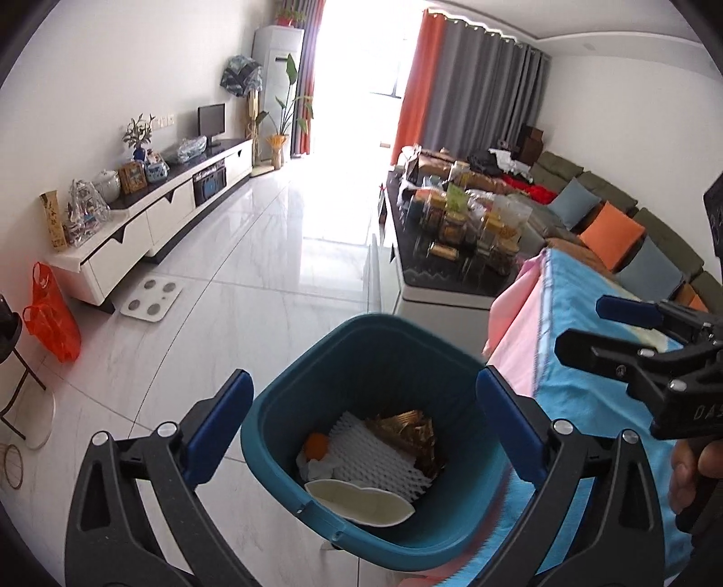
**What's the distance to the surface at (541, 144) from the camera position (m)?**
2.690 m

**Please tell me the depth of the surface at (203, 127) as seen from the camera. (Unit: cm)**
183.4 cm

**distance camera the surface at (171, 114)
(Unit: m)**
1.430 m

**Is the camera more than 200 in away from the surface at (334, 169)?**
No

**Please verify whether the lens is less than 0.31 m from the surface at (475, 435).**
Yes

